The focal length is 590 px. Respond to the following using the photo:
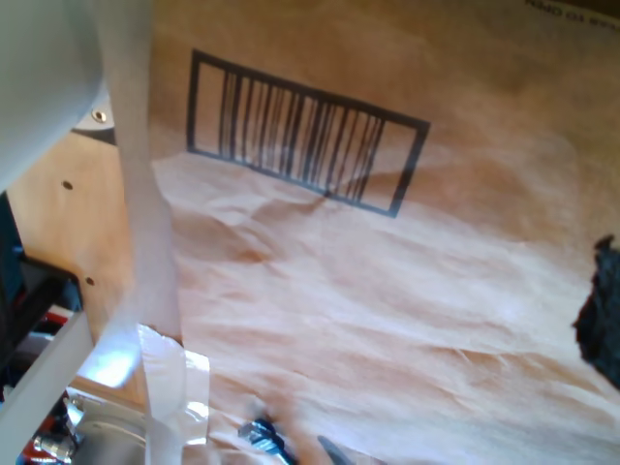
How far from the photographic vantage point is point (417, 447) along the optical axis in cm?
35.3

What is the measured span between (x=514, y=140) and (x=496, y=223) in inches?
1.25

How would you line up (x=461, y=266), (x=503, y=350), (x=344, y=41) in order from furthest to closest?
(x=503, y=350) → (x=461, y=266) → (x=344, y=41)

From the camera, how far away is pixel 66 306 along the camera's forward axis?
1.670ft

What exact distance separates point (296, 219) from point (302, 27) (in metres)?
0.08

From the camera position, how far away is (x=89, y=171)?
0.39m

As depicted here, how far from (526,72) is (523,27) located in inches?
0.46

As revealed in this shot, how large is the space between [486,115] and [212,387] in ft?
0.92

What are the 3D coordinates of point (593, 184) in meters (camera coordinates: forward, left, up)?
(0.173, -0.083, 0.015)

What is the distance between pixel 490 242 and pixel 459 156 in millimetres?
38

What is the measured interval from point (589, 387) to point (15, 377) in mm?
436

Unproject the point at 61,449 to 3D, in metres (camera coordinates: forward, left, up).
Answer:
(0.660, 0.273, -0.236)

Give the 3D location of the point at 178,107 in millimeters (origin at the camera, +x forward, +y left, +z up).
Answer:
(196, 43, 43)

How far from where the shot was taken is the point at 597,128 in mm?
163

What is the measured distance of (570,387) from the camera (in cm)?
27.4

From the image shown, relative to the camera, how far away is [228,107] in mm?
189

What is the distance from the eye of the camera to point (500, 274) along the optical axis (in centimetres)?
21.4

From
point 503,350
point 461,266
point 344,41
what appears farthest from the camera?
point 503,350

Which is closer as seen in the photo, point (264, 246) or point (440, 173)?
point (440, 173)

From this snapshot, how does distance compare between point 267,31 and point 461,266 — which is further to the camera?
point 461,266

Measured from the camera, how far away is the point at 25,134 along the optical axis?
9.34 inches

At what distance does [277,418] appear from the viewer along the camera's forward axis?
386mm

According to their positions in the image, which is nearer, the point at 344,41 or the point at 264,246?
the point at 344,41
